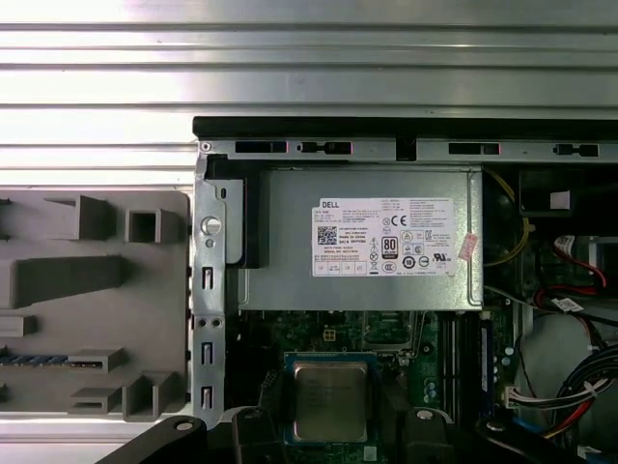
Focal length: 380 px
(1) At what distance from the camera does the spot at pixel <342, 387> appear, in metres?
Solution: 0.152m
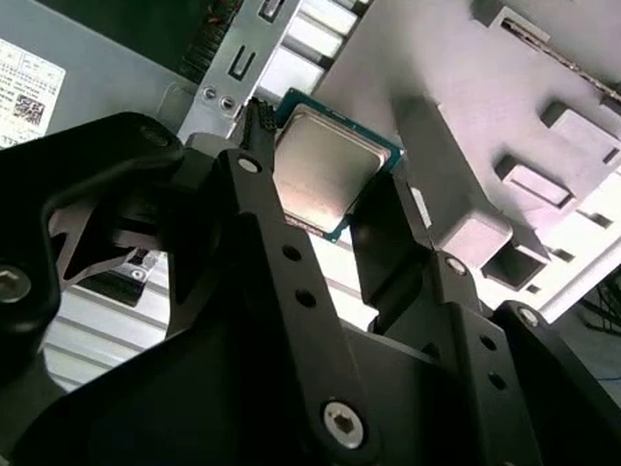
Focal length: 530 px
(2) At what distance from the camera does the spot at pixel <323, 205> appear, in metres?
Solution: 0.159m
